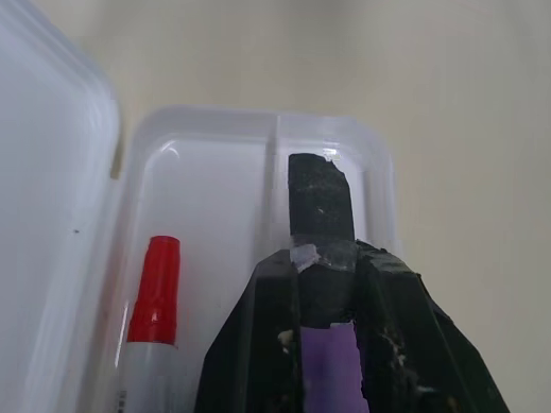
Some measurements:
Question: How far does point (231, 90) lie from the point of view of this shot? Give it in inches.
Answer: 6.9 in.

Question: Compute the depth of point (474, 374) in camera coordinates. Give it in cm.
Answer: 6.0 cm.

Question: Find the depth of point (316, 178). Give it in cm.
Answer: 10.1 cm.

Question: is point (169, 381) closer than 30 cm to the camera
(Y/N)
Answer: Y.

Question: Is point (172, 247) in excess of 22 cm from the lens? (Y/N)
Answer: N.

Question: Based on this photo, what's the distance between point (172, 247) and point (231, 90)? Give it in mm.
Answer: 74 mm.

